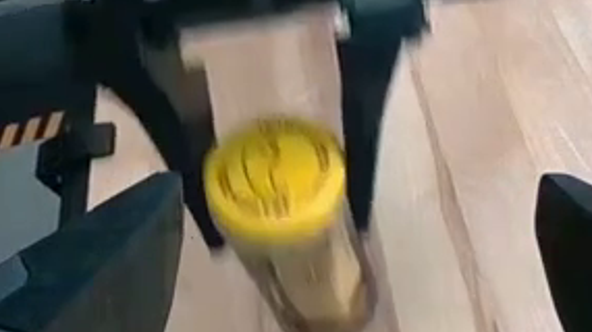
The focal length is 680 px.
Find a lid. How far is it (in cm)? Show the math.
Pixel: (277, 181)
Endpoints: (206, 181), (345, 181)
Size in pixels = 345 − 206 = 139 px
Real size ≈ 4.7 cm
Depth = focal length × real size / size in pixels = 680 × 4.7 / 139 = 23.0 cm
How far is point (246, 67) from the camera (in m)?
0.480
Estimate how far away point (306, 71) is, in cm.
46.4
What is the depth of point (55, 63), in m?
0.224
